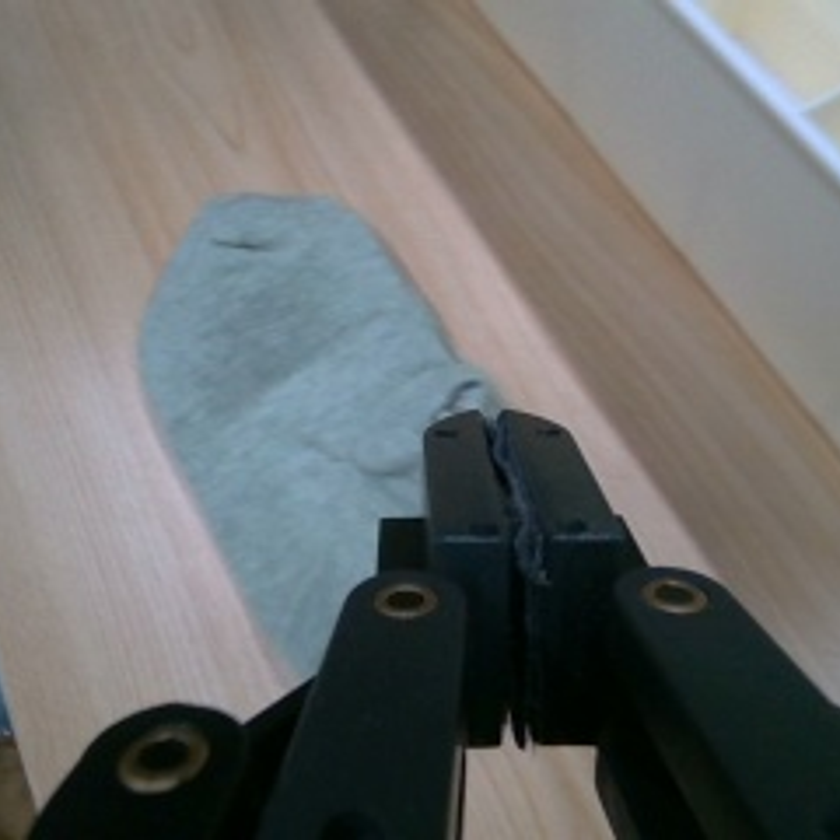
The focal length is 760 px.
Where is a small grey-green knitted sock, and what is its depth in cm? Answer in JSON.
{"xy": [306, 376], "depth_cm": 20.8}
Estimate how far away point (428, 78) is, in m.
0.246
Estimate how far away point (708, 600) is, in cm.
6.6
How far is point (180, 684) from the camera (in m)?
0.194
